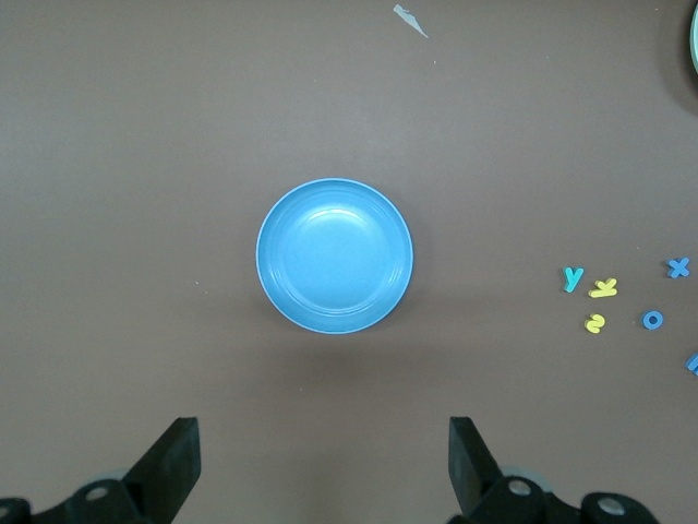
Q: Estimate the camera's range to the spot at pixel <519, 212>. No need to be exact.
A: 54 cm.
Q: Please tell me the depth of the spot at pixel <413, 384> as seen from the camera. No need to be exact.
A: 58 cm.
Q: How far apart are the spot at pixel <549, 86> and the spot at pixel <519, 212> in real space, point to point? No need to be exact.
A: 16 cm.
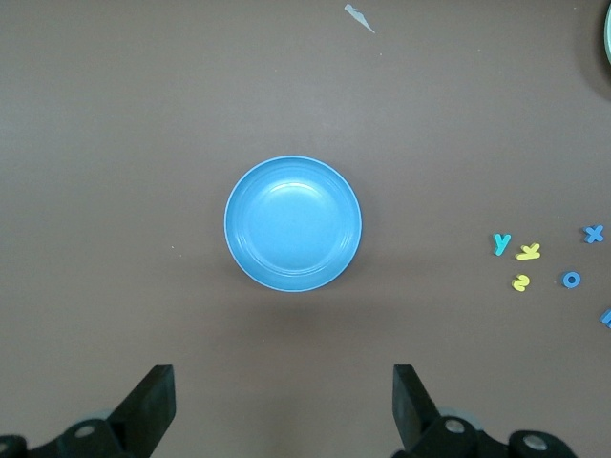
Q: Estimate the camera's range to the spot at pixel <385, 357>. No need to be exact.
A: 58 cm.
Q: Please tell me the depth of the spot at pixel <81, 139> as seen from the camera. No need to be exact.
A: 54 cm.
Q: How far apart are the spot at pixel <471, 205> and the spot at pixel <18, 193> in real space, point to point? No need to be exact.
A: 68 cm.
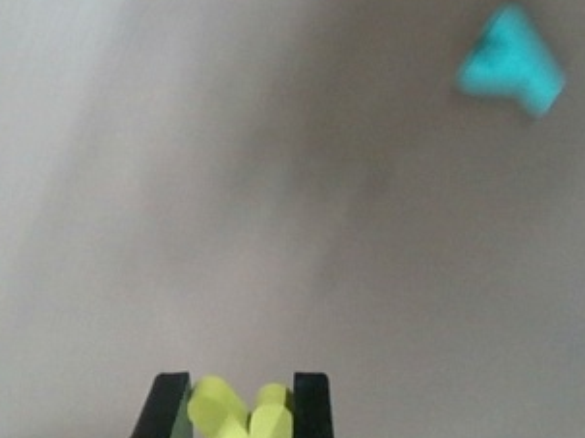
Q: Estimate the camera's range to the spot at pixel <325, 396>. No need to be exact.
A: 15 cm.
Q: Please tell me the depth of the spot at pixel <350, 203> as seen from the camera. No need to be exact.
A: 26 cm.
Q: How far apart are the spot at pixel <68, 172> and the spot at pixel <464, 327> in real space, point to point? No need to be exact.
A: 15 cm.
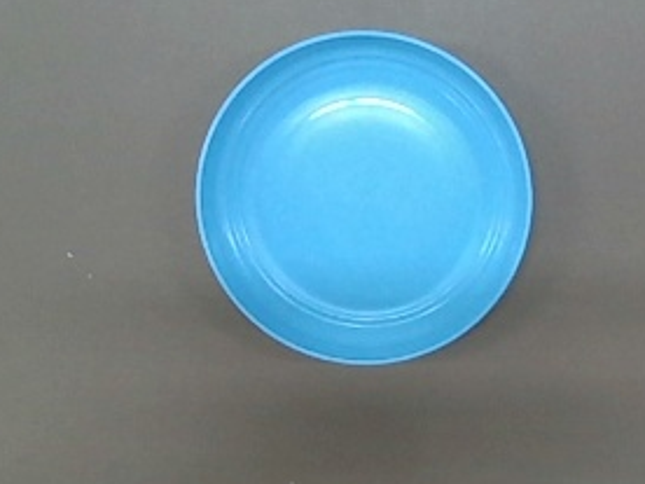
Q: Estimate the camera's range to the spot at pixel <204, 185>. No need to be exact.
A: 54 cm.
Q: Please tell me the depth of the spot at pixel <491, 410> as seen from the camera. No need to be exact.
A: 57 cm.
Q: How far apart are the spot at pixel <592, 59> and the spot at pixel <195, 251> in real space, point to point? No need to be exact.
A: 27 cm.
